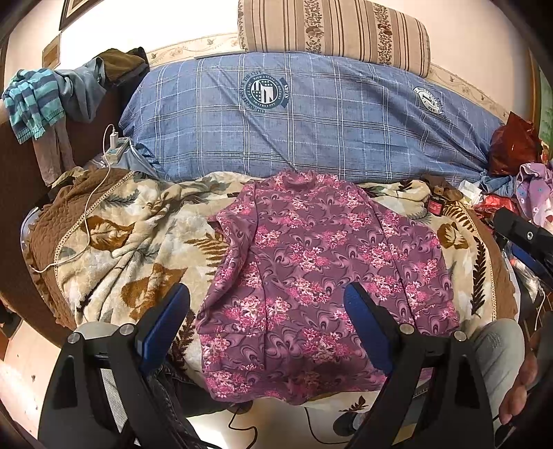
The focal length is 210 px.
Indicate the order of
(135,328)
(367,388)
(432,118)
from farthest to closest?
(432,118), (367,388), (135,328)

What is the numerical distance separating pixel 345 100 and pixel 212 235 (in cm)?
54.0

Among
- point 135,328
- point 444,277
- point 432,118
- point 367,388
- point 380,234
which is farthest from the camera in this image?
point 432,118

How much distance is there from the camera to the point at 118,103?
601mm

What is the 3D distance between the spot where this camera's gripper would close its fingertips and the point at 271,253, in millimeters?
254

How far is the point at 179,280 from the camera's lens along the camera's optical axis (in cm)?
34.7

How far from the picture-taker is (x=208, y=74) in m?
0.540

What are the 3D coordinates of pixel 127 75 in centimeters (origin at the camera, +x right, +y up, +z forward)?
(-56.7, 60.9, 55.3)

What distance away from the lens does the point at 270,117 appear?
570 mm

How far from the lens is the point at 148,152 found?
0.608m

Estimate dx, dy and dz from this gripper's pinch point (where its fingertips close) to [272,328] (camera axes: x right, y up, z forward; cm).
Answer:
(0.7, -11.0, 14.7)

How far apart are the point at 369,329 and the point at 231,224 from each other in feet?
1.006

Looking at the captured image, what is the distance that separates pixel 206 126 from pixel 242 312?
0.549 m

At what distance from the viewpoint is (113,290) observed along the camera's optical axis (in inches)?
12.45

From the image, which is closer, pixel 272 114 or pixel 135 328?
pixel 135 328

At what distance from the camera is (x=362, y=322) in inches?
3.57

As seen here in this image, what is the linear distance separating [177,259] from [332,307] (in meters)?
0.291

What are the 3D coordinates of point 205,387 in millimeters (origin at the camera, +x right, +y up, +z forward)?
(-106, -279, 278)

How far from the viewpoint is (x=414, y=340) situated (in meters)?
0.062

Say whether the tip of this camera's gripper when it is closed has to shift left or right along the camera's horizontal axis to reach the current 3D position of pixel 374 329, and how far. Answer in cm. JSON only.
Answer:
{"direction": "right", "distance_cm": 4.8}

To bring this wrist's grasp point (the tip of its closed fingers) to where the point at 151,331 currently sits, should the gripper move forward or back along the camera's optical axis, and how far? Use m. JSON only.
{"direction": "back", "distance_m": 0.059}

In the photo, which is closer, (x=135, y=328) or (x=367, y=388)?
(x=135, y=328)

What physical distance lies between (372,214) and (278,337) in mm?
339

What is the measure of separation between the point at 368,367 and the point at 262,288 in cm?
20.6

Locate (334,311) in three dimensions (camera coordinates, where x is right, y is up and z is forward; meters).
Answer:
(0.103, -0.132, 0.300)

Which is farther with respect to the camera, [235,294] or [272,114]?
[272,114]

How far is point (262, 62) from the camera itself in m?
0.523
